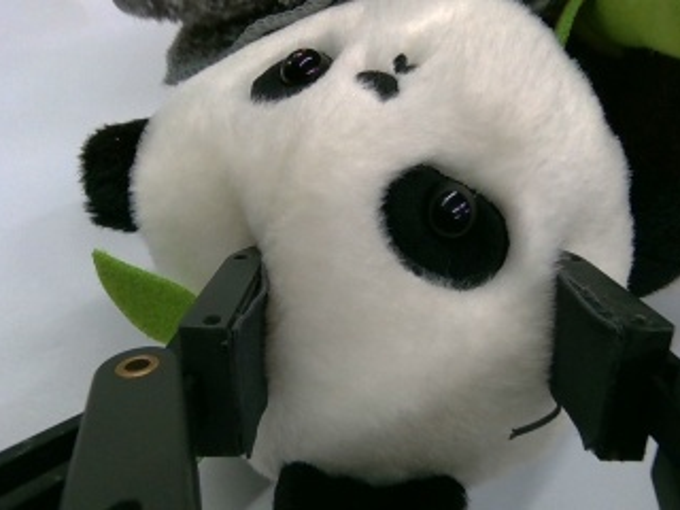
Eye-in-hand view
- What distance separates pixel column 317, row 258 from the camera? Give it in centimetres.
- approx. 8.2 cm
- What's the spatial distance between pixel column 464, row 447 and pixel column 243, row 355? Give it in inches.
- approx. 1.8 in
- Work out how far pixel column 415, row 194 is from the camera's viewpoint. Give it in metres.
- approx. 0.082 m
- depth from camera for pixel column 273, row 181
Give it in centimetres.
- approx. 8.5 cm
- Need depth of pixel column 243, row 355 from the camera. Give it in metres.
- approx. 0.071 m
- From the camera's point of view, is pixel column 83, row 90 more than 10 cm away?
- yes
